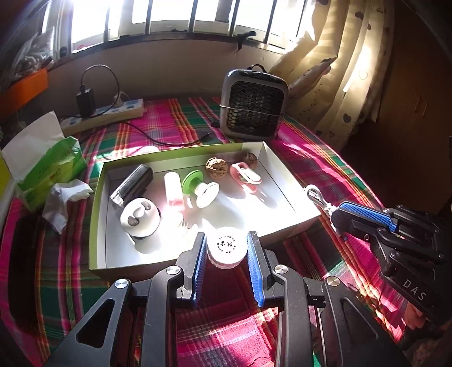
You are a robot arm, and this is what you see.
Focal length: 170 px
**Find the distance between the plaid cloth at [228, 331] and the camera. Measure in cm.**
Estimated at 11.9 cm.

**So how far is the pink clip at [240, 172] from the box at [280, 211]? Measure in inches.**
Straight line: 2.9 in.

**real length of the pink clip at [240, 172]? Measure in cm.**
It measures roughly 4.7 cm.

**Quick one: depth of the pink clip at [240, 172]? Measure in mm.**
230 mm.

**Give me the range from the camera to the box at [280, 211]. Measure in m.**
Estimated at 0.219 m.

